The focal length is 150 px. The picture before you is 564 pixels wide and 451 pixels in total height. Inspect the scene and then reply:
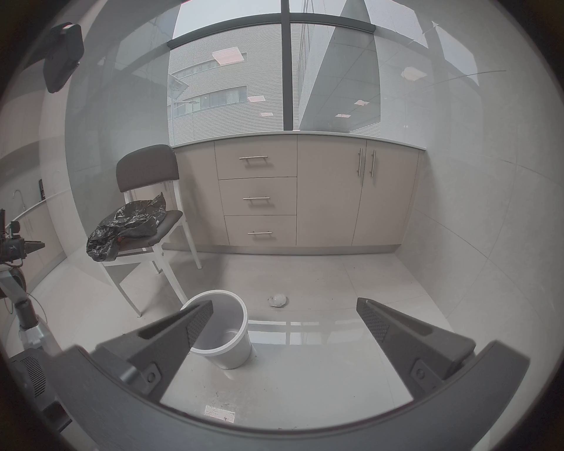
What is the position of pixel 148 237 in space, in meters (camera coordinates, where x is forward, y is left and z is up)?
(0.440, 0.484, -0.041)

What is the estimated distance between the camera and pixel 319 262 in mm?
1014

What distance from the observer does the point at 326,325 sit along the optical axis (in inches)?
23.60

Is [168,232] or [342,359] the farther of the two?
[168,232]

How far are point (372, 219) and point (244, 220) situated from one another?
0.803 meters

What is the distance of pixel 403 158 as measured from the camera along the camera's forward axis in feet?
2.272

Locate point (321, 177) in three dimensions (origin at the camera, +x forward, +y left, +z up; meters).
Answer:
(0.785, -0.210, 0.263)

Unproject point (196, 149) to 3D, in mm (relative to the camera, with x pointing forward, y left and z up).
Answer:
(738, 491, 439)

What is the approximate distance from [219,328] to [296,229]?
2.197 feet

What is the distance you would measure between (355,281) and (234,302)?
70.4 centimetres

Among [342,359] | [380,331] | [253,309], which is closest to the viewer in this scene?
[380,331]

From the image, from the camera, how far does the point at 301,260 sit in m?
1.035

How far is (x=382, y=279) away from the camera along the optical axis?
823 millimetres

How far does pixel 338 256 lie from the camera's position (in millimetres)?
1067

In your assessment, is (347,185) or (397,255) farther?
(397,255)

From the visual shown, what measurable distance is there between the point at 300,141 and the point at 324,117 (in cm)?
57.2

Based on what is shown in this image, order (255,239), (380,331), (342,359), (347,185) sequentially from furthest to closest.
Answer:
(255,239), (347,185), (342,359), (380,331)

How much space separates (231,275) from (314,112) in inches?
52.08

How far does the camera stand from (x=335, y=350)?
1.613 ft

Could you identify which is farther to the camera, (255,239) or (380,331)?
(255,239)

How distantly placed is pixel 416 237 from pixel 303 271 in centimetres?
78.1

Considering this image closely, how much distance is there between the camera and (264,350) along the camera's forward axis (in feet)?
1.664

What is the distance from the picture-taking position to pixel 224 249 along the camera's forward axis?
1105 millimetres
